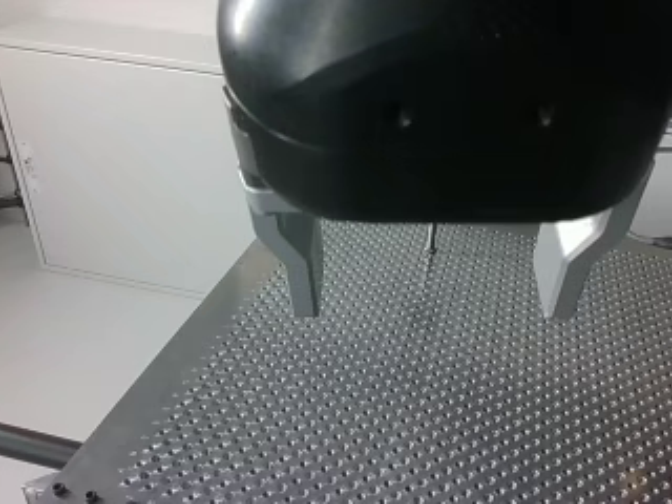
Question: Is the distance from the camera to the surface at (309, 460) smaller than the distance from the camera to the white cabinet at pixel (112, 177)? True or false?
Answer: True

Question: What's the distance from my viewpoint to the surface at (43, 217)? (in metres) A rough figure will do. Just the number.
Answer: 2.11

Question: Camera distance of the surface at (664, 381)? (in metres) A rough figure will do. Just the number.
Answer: 0.70

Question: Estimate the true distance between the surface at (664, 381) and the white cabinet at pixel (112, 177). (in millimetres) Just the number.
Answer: 1674

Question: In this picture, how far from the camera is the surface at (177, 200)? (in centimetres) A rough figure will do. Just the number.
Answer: 194

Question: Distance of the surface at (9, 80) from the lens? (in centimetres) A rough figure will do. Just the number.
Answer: 190

